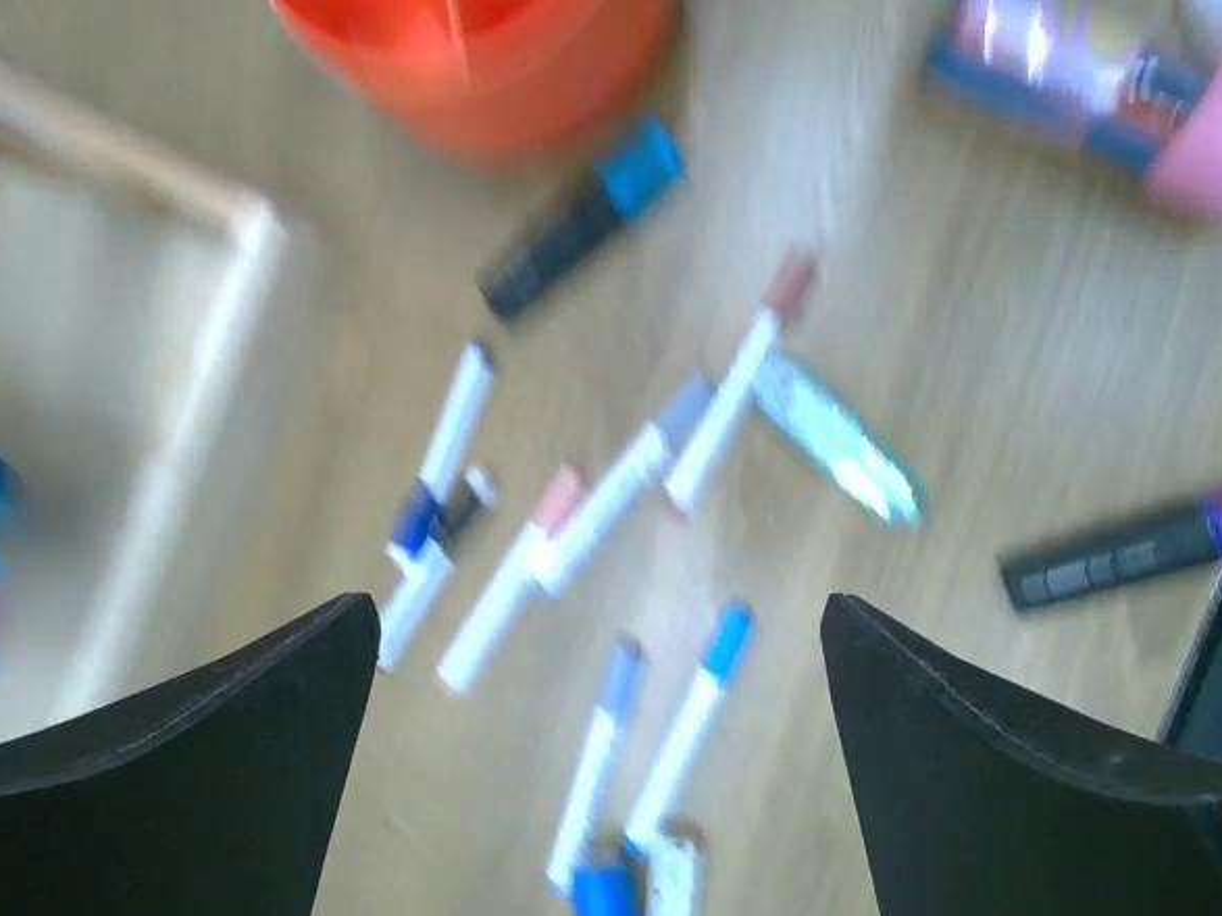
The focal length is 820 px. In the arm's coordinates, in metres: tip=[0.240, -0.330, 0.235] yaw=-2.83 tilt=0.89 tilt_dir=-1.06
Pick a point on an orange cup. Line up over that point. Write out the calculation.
Orange cup: pixel (498, 82)
Going straight down, the gripper lands at: (733, 546)
Error right in the picture ~ -0.070 m
Error up in the picture ~ 0.165 m
Picture right, in the arm's axes = (cos(yaw), sin(yaw)) = (cos(-2.83), sin(-2.83)) = (-0.952, -0.307)
Picture up, in the arm's axes = (-sin(yaw), cos(yaw)) = (0.307, -0.952)
Move = error right * picture right + error up * picture up = -0.070 * (-0.952, -0.307) + 0.165 * (0.307, -0.952) = (0.117, -0.136) m
New position = tip + move = (0.240, -0.330) + (0.117, -0.136) = (0.357, -0.466) m
Length of the move = sqrt(0.117**2 + (-0.136)**2) = 0.179 m
Lined up to begin with (within 0.02 m)? 0.179 >= 0.02, so no
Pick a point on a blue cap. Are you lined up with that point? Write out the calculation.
Blue cap: pixel (642, 165)
Going straight down, the gripper lands at: (733, 546)
Error right in the picture ~ -0.034 m
Error up in the picture ~ 0.161 m
Picture right, in the arm's axes = (cos(yaw), sin(yaw)) = (cos(-2.83), sin(-2.83)) = (-0.952, -0.307)
Picture up, in the arm's axes = (-sin(yaw), cos(yaw)) = (0.307, -0.952)
Move = error right * picture right + error up * picture up = -0.034 * (-0.952, -0.307) + 0.161 * (0.307, -0.952) = (0.082, -0.143) m
New position = tip + move = (0.240, -0.330) + (0.082, -0.143) = (0.322, -0.473) m
Length of the move = sqrt(0.082**2 + (-0.143)**2) = 0.165 m
Lined up (within 0.02 m)? 0.165 >= 0.02, so no
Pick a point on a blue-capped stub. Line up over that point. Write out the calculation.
Blue-capped stub: pixel (606, 906)
Going straight down, the gripper lands at: (733, 546)
Error right in the picture ~ -0.053 m
Error up in the picture ~ -0.157 m
Picture right, in the arm's axes = (cos(yaw), sin(yaw)) = (cos(-2.83), sin(-2.83)) = (-0.952, -0.307)
Picture up, in the arm's axes = (-sin(yaw), cos(yaw)) = (0.307, -0.952)
Move = error right * picture right + error up * picture up = -0.053 * (-0.952, -0.307) + (-0.157) * (0.307, -0.952) = (0.002, 0.166) m
New position = tip + move = (0.240, -0.330) + (0.002, 0.166) = (0.242, -0.164) m
Length of the move = sqrt(0.002**2 + 0.166**2) = 0.166 m
Lined up to begin with (within 0.02 m)? 0.166 >= 0.02, so no
